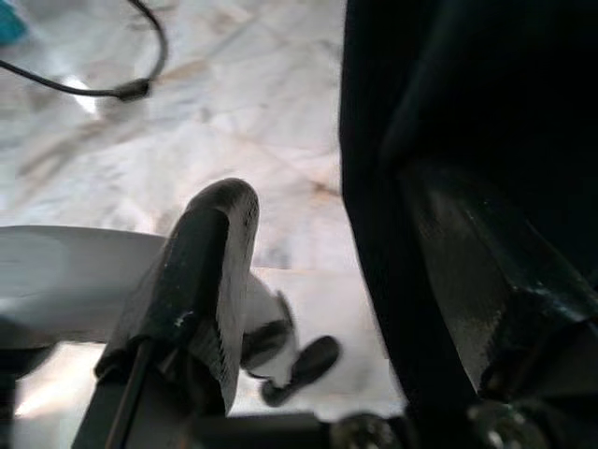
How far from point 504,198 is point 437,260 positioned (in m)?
0.017

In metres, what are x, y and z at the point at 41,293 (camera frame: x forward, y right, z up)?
(0.225, -0.155, -0.044)

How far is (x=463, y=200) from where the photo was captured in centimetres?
7.0

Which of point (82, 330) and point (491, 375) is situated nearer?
point (491, 375)

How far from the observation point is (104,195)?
931 millimetres

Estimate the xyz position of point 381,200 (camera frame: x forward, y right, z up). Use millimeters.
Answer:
(101, 22, 5)

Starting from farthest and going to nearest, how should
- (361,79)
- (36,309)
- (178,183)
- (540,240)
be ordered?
(178,183), (36,309), (361,79), (540,240)

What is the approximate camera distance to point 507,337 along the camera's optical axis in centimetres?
6.1

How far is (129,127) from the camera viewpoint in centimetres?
103.8

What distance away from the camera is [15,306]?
214mm

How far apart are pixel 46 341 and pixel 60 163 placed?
0.950 m

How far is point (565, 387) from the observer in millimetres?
61

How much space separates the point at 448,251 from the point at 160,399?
0.060 m

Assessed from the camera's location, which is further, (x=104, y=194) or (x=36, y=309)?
(x=104, y=194)

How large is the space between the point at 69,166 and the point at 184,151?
0.328 meters

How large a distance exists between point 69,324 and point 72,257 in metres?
0.042

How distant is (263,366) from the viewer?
1.338ft

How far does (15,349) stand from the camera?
0.228 meters

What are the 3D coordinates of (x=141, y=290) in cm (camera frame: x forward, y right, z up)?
(6.6, -2.8, -1.2)

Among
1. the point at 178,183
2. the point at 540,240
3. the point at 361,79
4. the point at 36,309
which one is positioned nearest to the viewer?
the point at 540,240

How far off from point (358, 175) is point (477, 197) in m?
0.039

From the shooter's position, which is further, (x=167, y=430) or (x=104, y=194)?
(x=104, y=194)

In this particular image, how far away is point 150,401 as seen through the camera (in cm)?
6.5
